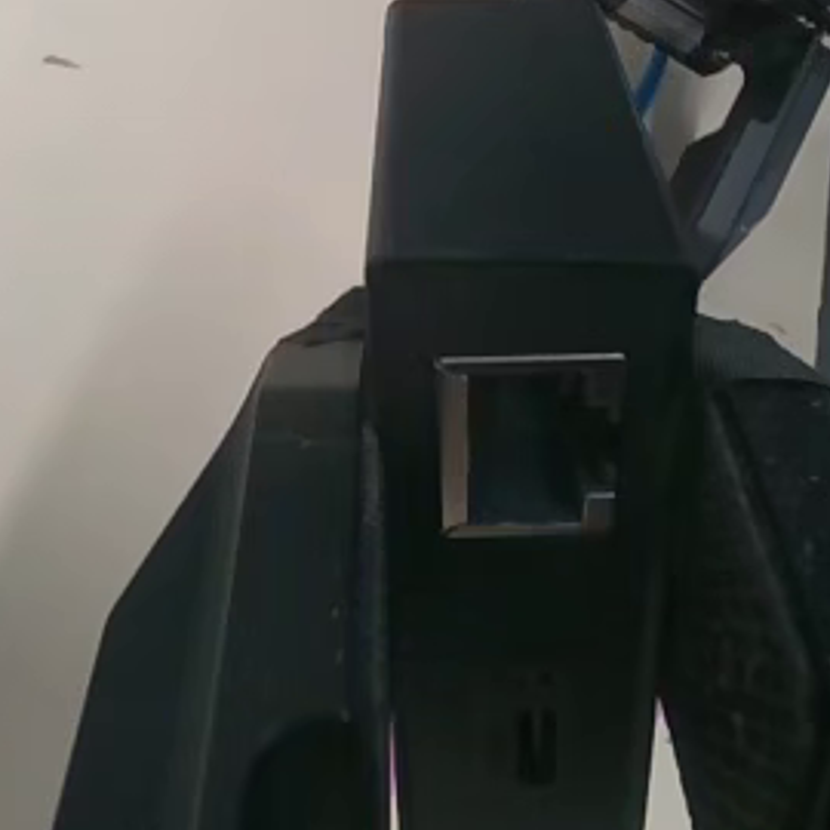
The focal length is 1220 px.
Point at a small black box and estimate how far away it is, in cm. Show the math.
Location: (527, 416)
Edge pixels: (377, 430), (672, 439)
Size in pixels = sqrt((672 - 377)^2 + (439 - 430)^2) = 295 px
True size ≈ 1.8 cm
Distance from the camera = focal length * true size / size in pixels = 1220 * 1.8 / 295 = 7.4 cm
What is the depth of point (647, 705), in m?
0.083
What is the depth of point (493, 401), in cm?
7.6
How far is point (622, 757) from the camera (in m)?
0.084
